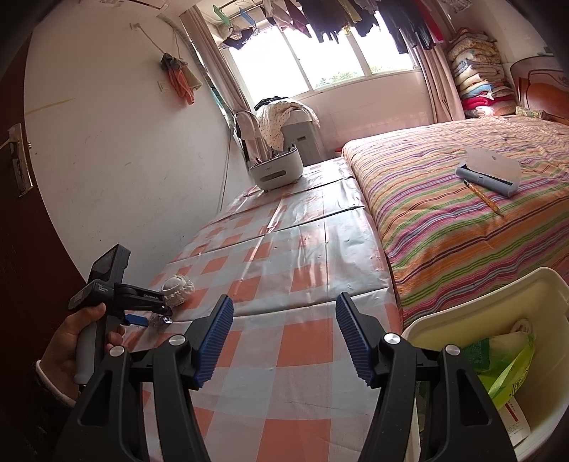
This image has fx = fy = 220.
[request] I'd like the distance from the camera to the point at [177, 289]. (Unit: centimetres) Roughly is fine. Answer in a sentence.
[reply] I'd say 36 centimeters.
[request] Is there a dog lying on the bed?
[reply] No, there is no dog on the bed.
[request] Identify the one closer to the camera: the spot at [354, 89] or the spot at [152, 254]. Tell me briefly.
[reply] The spot at [152, 254], I think.
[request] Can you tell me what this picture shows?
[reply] It shows a bedroom with a bed, clothes hanging near a window, a tub in the foreground, and a hand holding a black device beside dark gripper fingers.
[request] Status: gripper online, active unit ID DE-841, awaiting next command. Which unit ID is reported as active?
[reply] DE-841
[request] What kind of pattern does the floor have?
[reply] The floor has a checkered pattern of reddish and pale squares.
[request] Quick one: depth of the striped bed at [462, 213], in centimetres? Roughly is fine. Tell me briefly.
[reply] Around 26 centimeters.
